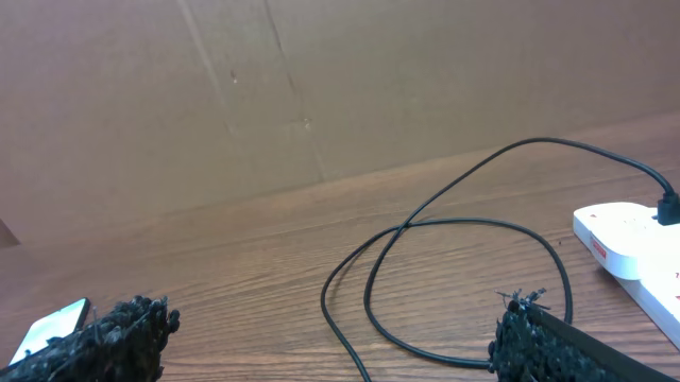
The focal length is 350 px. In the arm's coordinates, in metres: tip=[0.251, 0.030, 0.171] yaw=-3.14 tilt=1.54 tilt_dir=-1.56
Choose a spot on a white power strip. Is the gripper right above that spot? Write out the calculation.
White power strip: at (633, 244)
Where the gripper would land: below the picture
Gap right in the picture ≈ 0.195 m
Gap up in the picture ≈ 0.148 m
Picture right, in the arm's axes = (cos(yaw), sin(yaw)) = (cos(-3.14), sin(-3.14)) = (-1.000, -0.002)
Picture up, in the arm's axes = (-sin(yaw), cos(yaw)) = (0.002, -1.000)
Move = gap right × picture right + gap up × picture up = 0.195 × (-1.000, -0.002) + 0.148 × (0.002, -1.000) = (-0.195, -0.148) m
Target = tip + move = (0.251, 0.030) + (-0.195, -0.148) = (0.056, -0.118) m
Distance to move = √((-0.195)² + (-0.148)²) = 0.245 m
Lined up (within 0.02 m)? 0.245 ≥ 0.02, so no
